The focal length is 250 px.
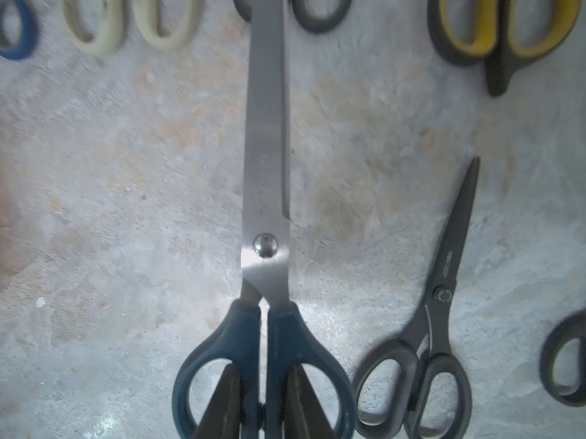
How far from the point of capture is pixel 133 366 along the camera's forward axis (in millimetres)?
170

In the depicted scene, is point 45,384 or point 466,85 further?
point 45,384

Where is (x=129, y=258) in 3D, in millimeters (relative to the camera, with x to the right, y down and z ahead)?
(-116, 26, 160)

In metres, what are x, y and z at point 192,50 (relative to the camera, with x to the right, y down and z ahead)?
(-0.061, -0.095, 0.145)

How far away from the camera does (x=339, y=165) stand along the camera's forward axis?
0.507ft

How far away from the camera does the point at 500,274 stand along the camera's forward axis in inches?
6.43

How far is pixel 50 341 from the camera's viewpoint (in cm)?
16.8

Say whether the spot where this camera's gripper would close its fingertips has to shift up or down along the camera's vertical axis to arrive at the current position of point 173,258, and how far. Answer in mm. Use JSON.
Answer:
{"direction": "up", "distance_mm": 29}

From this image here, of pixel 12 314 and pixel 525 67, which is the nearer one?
pixel 525 67

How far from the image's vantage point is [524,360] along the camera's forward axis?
17.0 cm

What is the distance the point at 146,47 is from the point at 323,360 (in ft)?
0.608

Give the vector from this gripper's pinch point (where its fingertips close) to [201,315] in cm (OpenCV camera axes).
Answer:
(-5.4, 0.9, 7.3)

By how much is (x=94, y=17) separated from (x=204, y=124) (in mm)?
91

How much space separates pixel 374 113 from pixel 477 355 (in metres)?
0.156

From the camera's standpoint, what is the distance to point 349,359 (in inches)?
6.68

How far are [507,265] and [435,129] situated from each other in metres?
0.088

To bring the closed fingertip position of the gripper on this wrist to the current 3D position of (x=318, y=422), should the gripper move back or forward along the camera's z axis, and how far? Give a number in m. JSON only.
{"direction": "back", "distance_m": 0.029}

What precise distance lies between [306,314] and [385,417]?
0.088 metres

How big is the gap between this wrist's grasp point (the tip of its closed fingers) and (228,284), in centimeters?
7.9

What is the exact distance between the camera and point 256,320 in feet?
0.275

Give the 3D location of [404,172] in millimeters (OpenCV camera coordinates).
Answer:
(64, -25, 155)

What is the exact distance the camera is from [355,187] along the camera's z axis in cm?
15.6

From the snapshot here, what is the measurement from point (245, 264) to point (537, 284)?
7.15 inches

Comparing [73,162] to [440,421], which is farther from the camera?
[440,421]

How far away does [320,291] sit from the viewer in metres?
0.164
